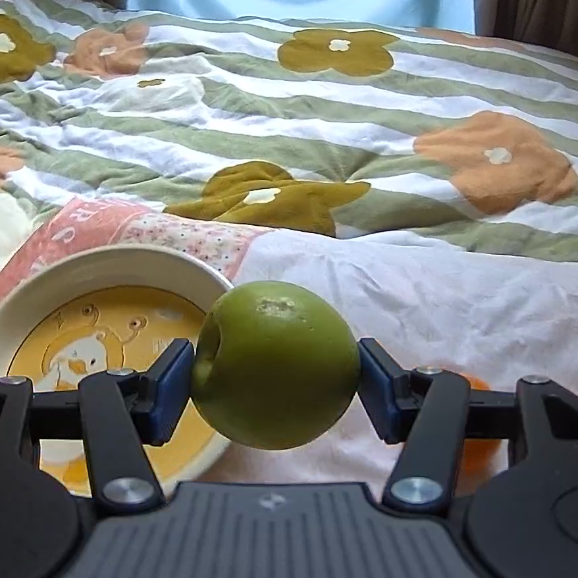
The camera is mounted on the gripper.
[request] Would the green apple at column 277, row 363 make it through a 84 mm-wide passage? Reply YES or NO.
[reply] YES
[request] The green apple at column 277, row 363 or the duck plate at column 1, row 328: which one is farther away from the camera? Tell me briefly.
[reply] The duck plate is the more distant one.
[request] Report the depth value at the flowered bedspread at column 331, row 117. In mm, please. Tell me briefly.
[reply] The depth is 869 mm.
